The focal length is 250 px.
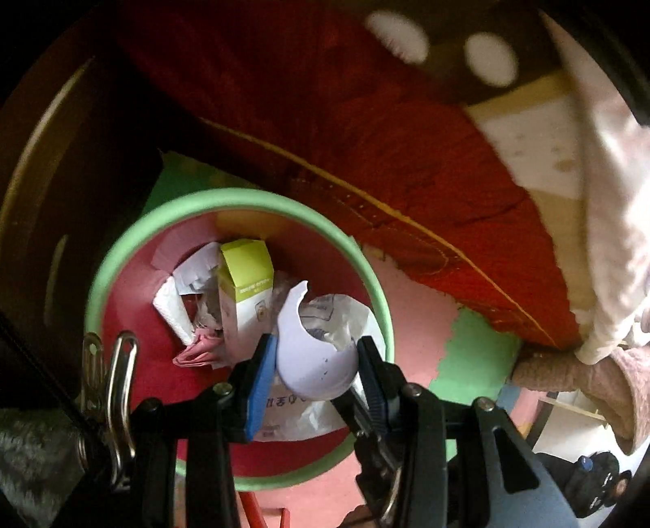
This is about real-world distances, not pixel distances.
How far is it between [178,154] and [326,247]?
335 millimetres

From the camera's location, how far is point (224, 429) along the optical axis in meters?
0.06

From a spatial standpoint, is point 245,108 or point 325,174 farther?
point 325,174

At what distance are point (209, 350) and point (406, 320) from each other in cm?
40.5

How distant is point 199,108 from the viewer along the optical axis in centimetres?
15.8

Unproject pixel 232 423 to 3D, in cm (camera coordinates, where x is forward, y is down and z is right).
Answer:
(6.4, 4.5, -2.5)

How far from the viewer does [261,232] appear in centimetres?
23.8

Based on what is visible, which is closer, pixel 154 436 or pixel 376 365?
pixel 154 436

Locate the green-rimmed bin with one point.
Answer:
(365, 264)

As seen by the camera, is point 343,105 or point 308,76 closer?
point 308,76

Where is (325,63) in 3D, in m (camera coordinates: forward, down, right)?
(0.102, -0.120, 0.007)

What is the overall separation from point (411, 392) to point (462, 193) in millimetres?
191

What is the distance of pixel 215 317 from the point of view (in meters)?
0.31

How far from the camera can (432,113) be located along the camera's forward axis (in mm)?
117

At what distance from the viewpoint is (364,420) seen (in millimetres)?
139

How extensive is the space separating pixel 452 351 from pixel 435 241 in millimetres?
443

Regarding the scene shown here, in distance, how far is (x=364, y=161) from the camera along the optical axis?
0.19 metres

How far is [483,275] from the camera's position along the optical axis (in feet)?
1.11
